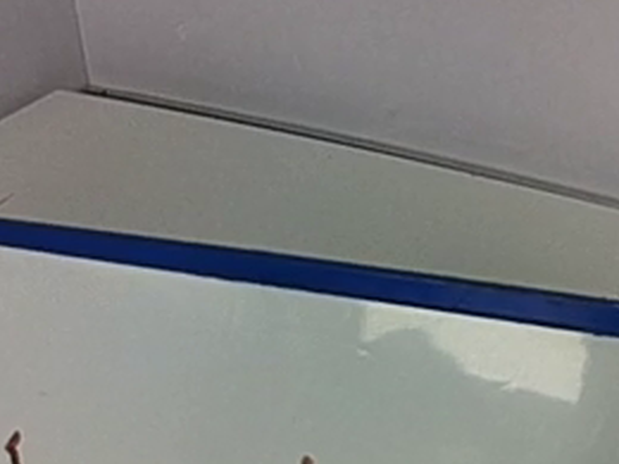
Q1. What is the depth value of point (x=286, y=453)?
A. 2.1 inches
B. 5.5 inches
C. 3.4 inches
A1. B

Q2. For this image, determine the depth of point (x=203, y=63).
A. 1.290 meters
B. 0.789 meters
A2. B

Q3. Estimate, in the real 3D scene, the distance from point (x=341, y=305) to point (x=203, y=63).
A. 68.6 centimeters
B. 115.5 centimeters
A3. A

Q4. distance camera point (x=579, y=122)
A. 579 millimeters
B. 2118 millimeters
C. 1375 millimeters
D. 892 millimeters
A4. A

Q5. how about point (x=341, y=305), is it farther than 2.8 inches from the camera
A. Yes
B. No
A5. A

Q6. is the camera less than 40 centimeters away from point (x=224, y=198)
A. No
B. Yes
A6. A

